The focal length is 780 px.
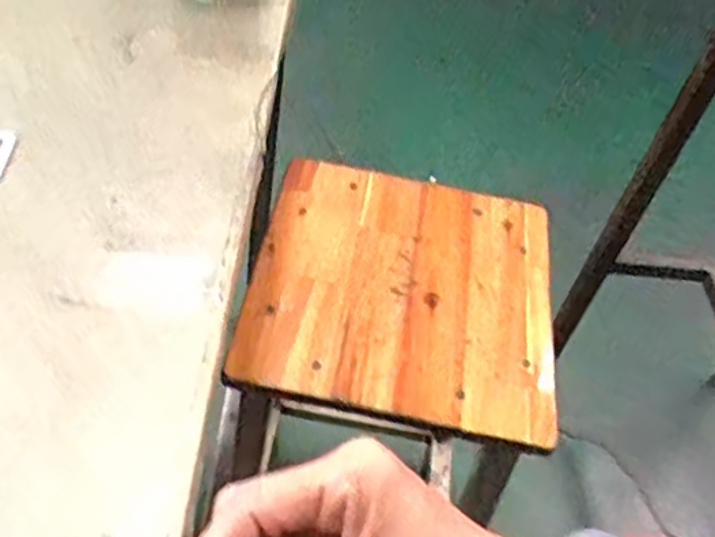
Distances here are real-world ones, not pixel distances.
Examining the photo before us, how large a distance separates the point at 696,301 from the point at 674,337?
130 mm

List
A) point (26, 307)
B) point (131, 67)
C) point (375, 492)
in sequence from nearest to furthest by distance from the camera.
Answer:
point (375, 492) → point (26, 307) → point (131, 67)

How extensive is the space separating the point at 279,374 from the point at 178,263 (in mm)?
181

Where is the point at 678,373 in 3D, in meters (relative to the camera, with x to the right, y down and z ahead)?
(0.608, 0.196, 1.511)

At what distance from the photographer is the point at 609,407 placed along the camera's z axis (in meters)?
1.628

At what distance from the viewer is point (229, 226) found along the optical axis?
556 mm

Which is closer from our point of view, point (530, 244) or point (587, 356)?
point (530, 244)

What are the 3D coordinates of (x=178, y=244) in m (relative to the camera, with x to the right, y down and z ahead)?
(-0.126, -0.017, 0.544)

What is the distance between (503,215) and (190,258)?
405 millimetres

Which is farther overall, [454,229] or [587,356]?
[587,356]

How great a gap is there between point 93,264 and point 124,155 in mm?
109

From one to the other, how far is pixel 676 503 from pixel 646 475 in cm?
6.5

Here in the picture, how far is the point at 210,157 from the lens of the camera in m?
0.591

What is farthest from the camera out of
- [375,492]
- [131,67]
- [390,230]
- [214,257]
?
[390,230]

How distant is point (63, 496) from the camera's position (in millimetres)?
422

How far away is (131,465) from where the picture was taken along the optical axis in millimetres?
436

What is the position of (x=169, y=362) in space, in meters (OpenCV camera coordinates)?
(-0.116, 0.058, 0.480)

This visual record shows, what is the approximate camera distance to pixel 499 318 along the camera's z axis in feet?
2.467

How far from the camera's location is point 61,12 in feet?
2.303

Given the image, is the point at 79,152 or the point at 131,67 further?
the point at 131,67

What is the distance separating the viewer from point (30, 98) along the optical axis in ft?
2.036

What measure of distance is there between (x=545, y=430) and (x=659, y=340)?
2.916 ft

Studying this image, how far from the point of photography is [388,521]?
0.870ft
